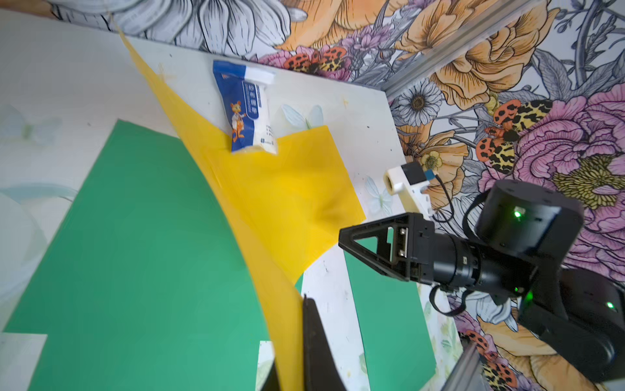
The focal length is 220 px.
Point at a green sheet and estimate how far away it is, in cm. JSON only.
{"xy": [140, 299], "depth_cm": 23.7}
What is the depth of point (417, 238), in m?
0.225
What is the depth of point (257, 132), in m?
0.334
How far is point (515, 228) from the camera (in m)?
0.208
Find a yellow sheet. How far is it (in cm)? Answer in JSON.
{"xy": [287, 200], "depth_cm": 37.4}
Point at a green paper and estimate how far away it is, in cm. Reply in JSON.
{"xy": [391, 319], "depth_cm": 45.0}
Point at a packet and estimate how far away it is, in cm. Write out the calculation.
Pixel: (242, 80)
Edges: (243, 65), (246, 150)
Size in pixels = √((246 - 243)² + (150 - 65)²) = 85 px
True size ≈ 12.9 cm
Depth = focal length × true size / size in pixels = 220 × 12.9 / 85 = 33.4 cm
